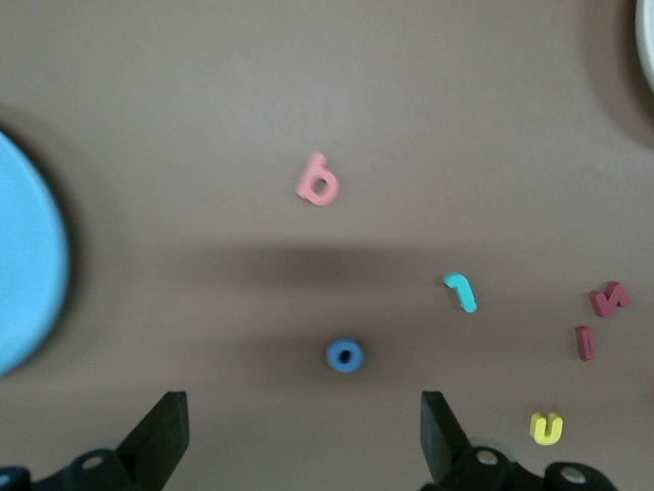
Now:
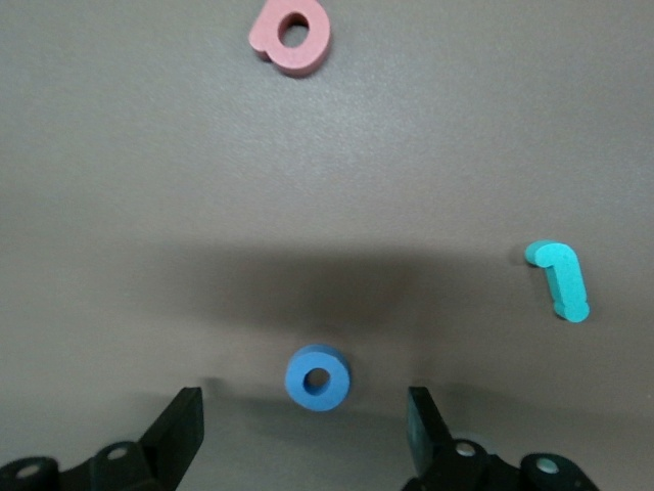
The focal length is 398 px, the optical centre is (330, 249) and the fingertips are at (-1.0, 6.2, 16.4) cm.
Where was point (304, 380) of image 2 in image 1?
[337, 357]
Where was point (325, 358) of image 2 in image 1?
[349, 344]
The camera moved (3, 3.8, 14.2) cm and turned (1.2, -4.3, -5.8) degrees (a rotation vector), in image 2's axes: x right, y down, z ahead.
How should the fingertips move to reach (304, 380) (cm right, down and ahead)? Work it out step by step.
Match in image 1: (337, 357)
Lens distortion: small
Corrected for the turn = (337, 357) rotated by (-1.2, 4.3, 5.8) degrees = (356, 368)
Parallax in x = 356 − 304 = 52 px
Pixels from centre = 356 − 330 = 26 px
Depth = (focal length × move right − pixels from centre × move ahead) / parallax = (398 × 3 − 26 × 14.2) / 52 = (1194 − 369.2) / 52 = 824.8 / 52 = 15.9 cm
Right of the camera = (x − centre x) × depth / focal length = (304 − 330) × 15.9 / 398 = -1.0 cm
Down from the camera = (y − centre y) × depth / focal length = (380 − 249) × 15.9 / 398 = 5.2 cm
From the fingertips = (right, down, depth) − fingertips = (-1.0, 5.2, 15.9) − (-1.0, 6.2, 16.4) = (0.0, -1.0, -0.5) cm
If I closed now, would that point be between the fingertips? maybe
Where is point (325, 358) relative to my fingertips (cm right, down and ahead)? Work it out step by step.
Match in image 1: (349, 344)
Lens distortion: small
Corrected for the turn = (349, 344) rotated by (-1.2, 4.3, 5.8) degrees = (369, 356)
Parallax in x = 369 − 325 = 44 px
Pixels from centre = 369 − 330 = 39 px
Depth = (focal length × move right − pixels from centre × move ahead) / parallax = (398 × 3 − 39 × 14.2) / 44 = (1194 − 553.8) / 44 = 640.2 / 44 = 14.6 cm
Right of the camera = (x − centre x) × depth / focal length = (325 − 330) × 14.6 / 398 = -0.2 cm
Down from the camera = (y − centre y) × depth / focal length = (358 − 249) × 14.6 / 398 = 4.0 cm
From the fingertips = (right, down, depth) − fingertips = (-0.2, 4.0, 14.6) − (-1.0, 6.2, 16.4) = (0.8, -2.2, -1.8) cm
If I closed now, would that point be between the fingertips? no
